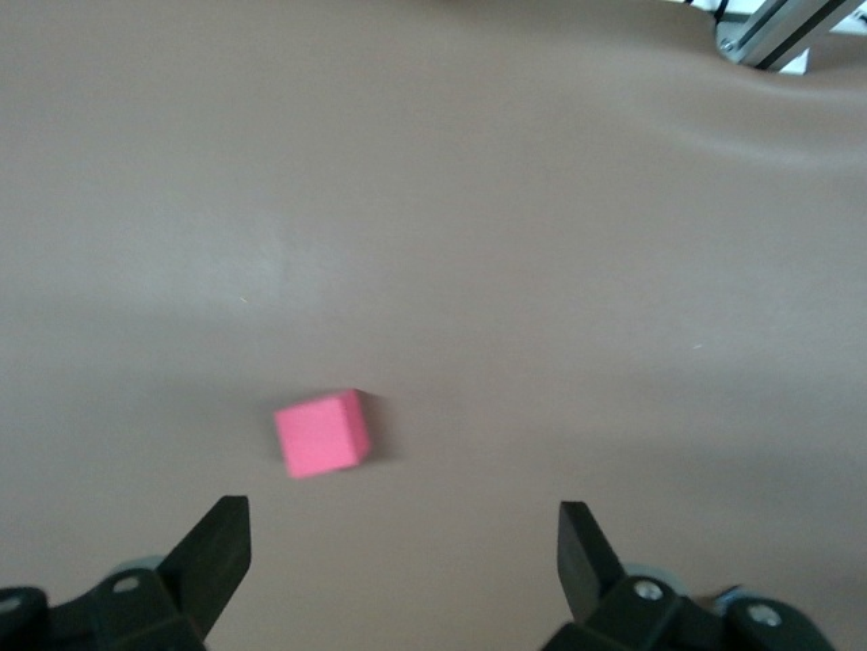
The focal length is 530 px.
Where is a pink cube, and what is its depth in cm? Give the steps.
Pixel: (323, 433)
Opposite edges: (314, 400), (332, 469)
Size in the image = √((332 - 314)² + (469 - 400)²) = 71 px
True size ≈ 6.1 cm
Distance from the camera = focal length · true size / size in the image = 530 · 6.1 / 71 = 45.5 cm
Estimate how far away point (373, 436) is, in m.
0.506
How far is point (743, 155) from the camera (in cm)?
47.2
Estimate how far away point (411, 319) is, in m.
0.500
